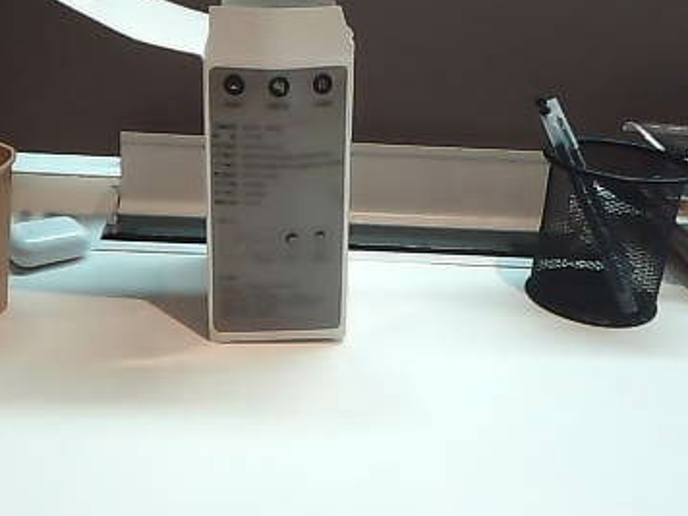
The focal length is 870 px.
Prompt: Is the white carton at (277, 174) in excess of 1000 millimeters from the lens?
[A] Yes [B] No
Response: B

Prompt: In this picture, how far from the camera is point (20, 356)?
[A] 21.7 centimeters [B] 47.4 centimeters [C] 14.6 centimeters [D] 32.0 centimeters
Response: B

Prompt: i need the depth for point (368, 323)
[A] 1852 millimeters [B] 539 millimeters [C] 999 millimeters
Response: B

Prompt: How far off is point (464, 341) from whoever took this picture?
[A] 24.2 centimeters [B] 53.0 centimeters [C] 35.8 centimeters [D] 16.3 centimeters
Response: B

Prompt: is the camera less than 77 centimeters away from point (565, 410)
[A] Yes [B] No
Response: A

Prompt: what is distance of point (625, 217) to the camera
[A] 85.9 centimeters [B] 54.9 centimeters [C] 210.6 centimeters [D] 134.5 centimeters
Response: B

